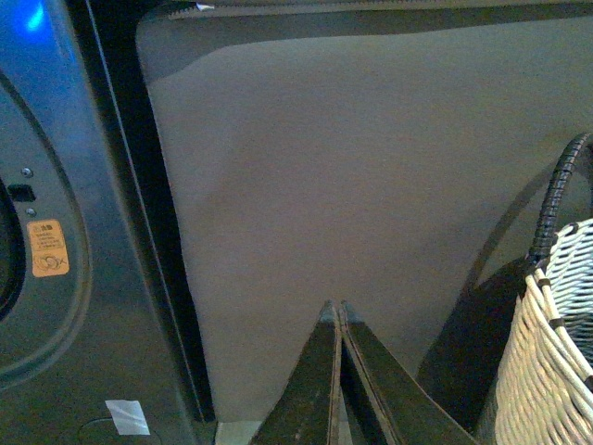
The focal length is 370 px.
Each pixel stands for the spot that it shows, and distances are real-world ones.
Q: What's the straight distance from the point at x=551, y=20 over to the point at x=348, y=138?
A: Around 16.5 cm, point to point.
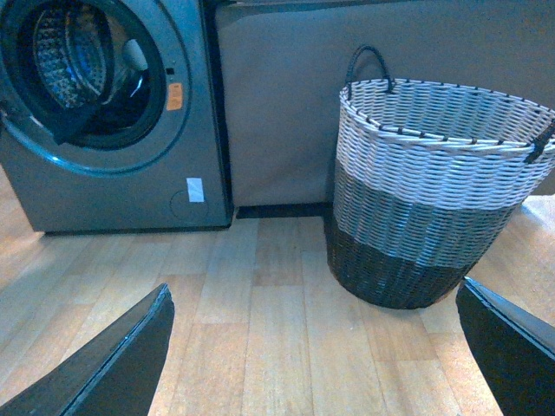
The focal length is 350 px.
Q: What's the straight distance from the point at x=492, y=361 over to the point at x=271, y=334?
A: Around 69.0 cm, point to point.
